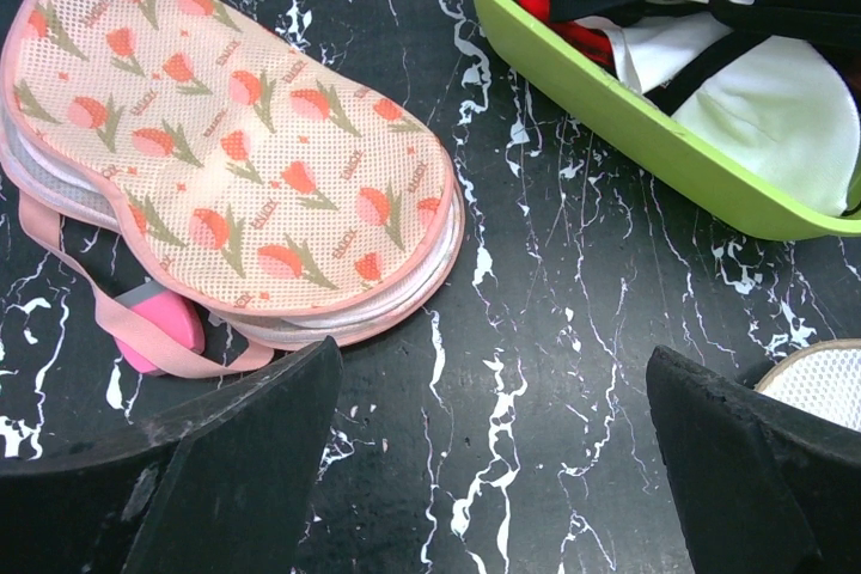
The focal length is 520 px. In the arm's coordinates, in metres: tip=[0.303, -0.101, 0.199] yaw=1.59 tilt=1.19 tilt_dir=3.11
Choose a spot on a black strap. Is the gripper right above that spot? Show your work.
Black strap: at (737, 42)
Spot straight below the gripper: (462, 412)
Error right in the picture: about 0.158 m
Error up in the picture: about 0.215 m
Picture right, in the arm's axes = (cos(yaw), sin(yaw)) = (cos(1.59), sin(1.59)) = (-0.019, 1.000)
Picture up, in the arm's axes = (-sin(yaw), cos(yaw)) = (-1.000, -0.019)
Move = error right * picture right + error up * picture up = 0.158 * (-0.019, 1.000) + 0.215 * (-1.000, -0.019) = (-0.218, 0.154) m
Goal = tip + move = (0.303, -0.101) + (-0.218, 0.154) = (0.085, 0.053) m
Distance to move = sqrt((-0.218)^2 + 0.154^2) = 0.267 m
Lined up (within 0.02 m)? 0.267 >= 0.02, so no
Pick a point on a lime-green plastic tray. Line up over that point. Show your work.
Lime-green plastic tray: at (642, 132)
Spot straight below the gripper: (462, 412)
Error right in the picture: about 0.110 m
Error up in the picture: about 0.175 m
Picture right, in the arm's axes = (cos(yaw), sin(yaw)) = (cos(1.59), sin(1.59)) = (-0.019, 1.000)
Picture up, in the arm's axes = (-sin(yaw), cos(yaw)) = (-1.000, -0.019)
Move = error right * picture right + error up * picture up = 0.110 * (-0.019, 1.000) + 0.175 * (-1.000, -0.019) = (-0.177, 0.107) m
Goal = tip + move = (0.303, -0.101) + (-0.177, 0.107) = (0.126, 0.006) m
Distance to move = sqrt((-0.177)^2 + 0.107^2) = 0.207 m
Already lined up (within 0.02 m)? 0.207 >= 0.02, so no
